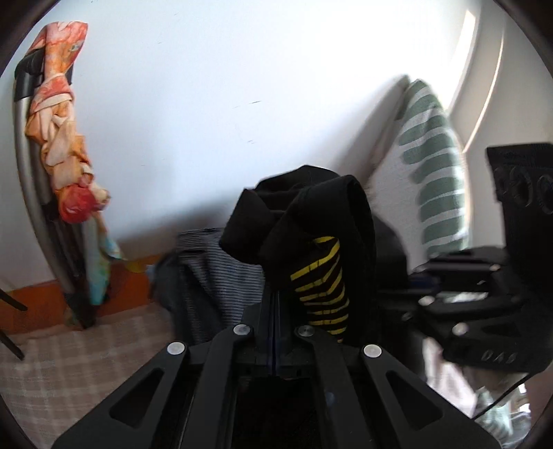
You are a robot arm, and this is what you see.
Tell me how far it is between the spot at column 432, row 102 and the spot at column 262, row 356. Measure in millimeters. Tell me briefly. Around 494 mm.
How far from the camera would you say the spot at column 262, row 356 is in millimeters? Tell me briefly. About 65 mm.
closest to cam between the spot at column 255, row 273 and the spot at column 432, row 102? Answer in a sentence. The spot at column 255, row 273 sits closer.
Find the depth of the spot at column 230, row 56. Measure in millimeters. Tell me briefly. 155 mm, roughly.
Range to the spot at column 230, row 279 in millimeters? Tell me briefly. Around 201 mm.
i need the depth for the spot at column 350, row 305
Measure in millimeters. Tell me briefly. About 95 mm.
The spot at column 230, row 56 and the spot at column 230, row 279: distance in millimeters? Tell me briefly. Best guess: 228 mm.
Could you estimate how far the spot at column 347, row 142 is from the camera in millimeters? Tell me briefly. Roughly 353 mm.
